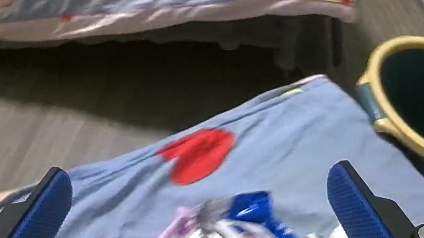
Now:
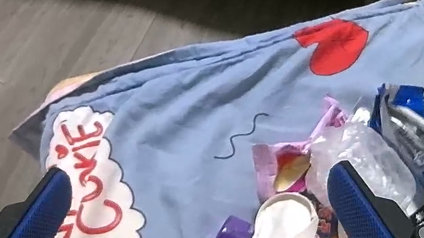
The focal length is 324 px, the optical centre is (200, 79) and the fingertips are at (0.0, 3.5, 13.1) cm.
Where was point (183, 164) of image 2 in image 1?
out of view
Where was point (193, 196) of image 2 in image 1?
out of view
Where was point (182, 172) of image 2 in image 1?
out of view
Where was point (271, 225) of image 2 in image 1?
out of view
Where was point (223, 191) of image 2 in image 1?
out of view
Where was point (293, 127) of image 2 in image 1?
[154, 231]
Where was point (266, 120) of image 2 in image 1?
[132, 227]
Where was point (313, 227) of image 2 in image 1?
out of view
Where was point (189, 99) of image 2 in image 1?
[72, 214]
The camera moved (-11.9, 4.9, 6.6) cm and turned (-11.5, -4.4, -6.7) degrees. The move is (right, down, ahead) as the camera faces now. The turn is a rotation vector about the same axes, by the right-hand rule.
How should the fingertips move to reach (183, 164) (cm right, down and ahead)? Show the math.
In image 1: out of view, so can't triangulate
Estimated depth ≈ 25.5 cm
Right of the camera ≈ -1.4 cm
Down from the camera ≈ 6.9 cm
Offset = (right, down, depth) - fingertips = (-1.4, 6.9, 25.5) - (0.0, 3.5, 13.1) = (-1.4, 3.4, 12.4) cm
Between the fingers? no
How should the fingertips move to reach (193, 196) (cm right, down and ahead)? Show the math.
In image 1: out of view, so can't triangulate
Estimated depth ≈ 23.8 cm
Right of the camera ≈ -0.6 cm
Down from the camera ≈ 9.1 cm
Offset = (right, down, depth) - fingertips = (-0.6, 9.1, 23.8) - (0.0, 3.5, 13.1) = (-0.6, 5.6, 10.7) cm
Between the fingers? no
